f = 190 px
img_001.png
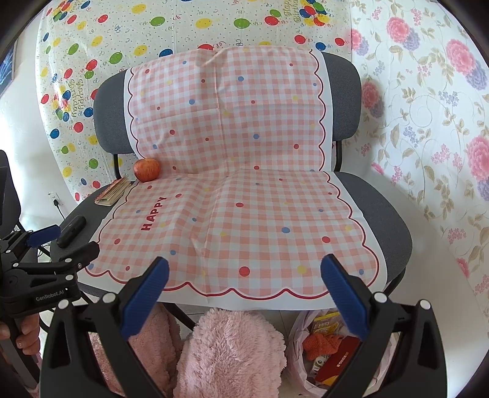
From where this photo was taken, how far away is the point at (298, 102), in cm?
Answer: ~42 cm.
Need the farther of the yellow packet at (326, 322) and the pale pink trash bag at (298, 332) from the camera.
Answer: The yellow packet.
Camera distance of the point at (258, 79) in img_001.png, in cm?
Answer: ~40 cm.
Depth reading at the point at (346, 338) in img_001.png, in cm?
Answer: ~37 cm.
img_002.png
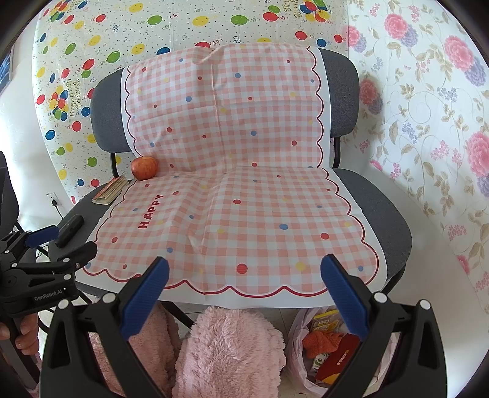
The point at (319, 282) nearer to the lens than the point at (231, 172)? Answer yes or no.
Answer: Yes.
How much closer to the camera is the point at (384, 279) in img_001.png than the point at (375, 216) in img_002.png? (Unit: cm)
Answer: 8 cm.
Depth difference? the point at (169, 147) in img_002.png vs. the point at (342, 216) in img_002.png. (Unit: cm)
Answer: ~16 cm.
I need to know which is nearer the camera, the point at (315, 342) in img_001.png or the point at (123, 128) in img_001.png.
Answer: The point at (315, 342) in img_001.png.
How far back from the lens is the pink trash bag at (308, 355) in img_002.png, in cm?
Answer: ~35 cm.
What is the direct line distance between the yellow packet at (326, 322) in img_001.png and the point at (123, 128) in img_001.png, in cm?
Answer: ~78 cm.
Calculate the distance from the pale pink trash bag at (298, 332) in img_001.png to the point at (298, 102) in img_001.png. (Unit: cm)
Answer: ~55 cm.
